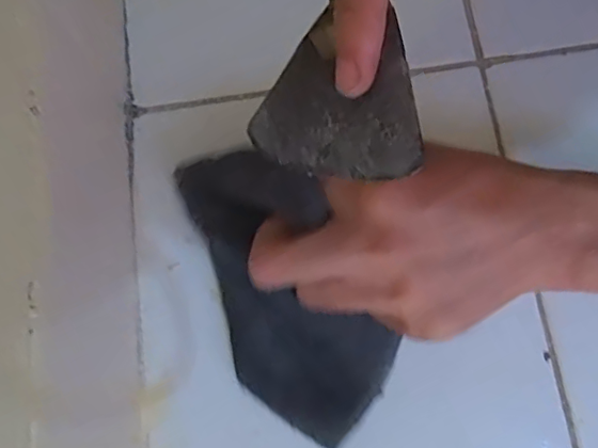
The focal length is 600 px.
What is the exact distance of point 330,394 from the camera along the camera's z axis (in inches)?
10.89

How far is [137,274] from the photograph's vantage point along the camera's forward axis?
0.987 feet

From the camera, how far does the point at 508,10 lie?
39.7cm

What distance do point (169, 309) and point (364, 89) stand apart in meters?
0.17

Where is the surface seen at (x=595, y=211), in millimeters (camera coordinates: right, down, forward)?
(125, -5, 246)

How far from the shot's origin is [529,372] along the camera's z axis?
0.28m

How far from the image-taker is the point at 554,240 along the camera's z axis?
24.7 centimetres

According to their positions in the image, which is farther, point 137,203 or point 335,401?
point 137,203

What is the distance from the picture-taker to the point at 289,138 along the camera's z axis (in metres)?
0.18

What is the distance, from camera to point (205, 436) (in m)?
0.28

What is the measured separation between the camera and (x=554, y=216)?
24.7 centimetres

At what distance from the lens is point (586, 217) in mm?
247

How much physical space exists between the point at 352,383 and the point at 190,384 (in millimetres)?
77

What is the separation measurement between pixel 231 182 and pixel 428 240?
0.316ft

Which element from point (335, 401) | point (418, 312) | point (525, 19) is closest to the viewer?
point (418, 312)

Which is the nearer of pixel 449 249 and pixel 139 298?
pixel 449 249

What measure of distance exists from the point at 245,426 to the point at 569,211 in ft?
0.58

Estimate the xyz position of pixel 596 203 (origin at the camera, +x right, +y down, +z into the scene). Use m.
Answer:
(0.126, -0.009, 0.246)

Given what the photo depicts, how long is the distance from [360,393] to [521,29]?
0.896 ft

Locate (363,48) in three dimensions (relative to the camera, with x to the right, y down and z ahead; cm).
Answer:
(1.8, -5.0, 17.1)

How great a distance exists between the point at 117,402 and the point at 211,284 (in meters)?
0.07

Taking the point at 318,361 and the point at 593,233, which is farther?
the point at 318,361

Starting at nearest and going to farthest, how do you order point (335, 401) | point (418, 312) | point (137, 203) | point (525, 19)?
point (418, 312)
point (335, 401)
point (137, 203)
point (525, 19)
